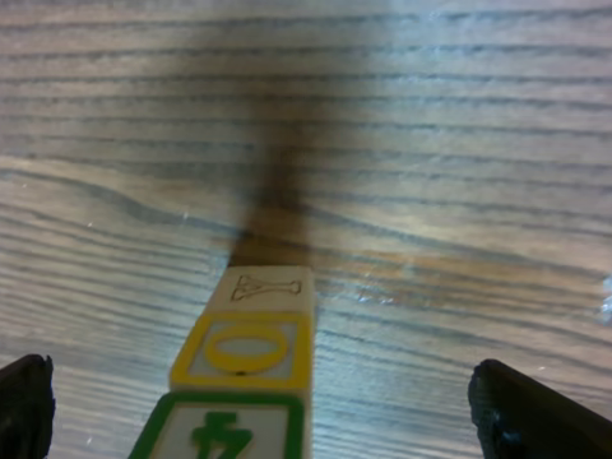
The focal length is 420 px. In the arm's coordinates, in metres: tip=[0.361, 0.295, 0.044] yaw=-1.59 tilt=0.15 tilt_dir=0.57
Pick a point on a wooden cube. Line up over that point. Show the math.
Wooden cube: at (204, 425)
Where the gripper would land: (285, 286)
Error right in the picture ~ -0.010 m
Error up in the picture ~ 0.005 m (as if seen from straight overhead; perspective puts the point's pixel below the landing spot)
Picture right, in the arm's axes = (cos(yaw), sin(yaw)) = (cos(-1.59), sin(-1.59)) = (-0.019, -1.000)
Picture up, in the arm's axes = (-sin(yaw), cos(yaw)) = (1.000, -0.019)
Move = error right * picture right + error up * picture up = -0.010 * (-0.019, -1.000) + 0.005 * (1.000, -0.019) = (0.005, 0.010) m
Goal = tip + move = (0.361, 0.295) + (0.005, 0.010) = (0.366, 0.305) m
Length of the move = sqrt(0.005**2 + 0.010**2) = 0.011 m
Lined up already (within 0.02 m)? 0.011 < 0.02, so yes
